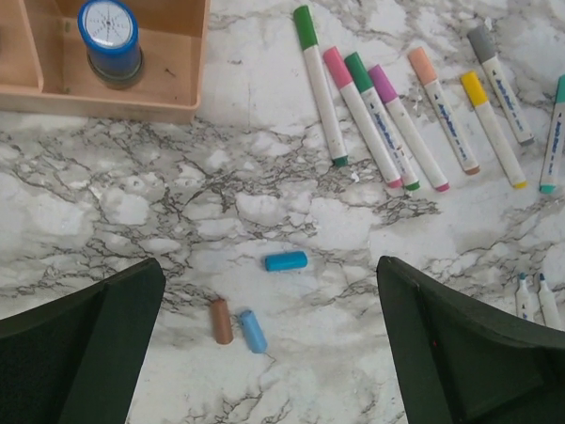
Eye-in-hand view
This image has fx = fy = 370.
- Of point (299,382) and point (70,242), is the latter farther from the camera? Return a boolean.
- false
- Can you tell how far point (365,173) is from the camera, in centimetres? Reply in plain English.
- Looks like 30.5 cm.
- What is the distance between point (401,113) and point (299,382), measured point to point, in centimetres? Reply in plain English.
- Roughly 23.3 cm.
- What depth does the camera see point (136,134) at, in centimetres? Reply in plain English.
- Roughly 25.1 cm from the viewpoint.
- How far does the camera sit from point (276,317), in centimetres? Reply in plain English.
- Approximately 28.3 cm.
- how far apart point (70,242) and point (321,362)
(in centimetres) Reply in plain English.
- It's about 20.6 cm.
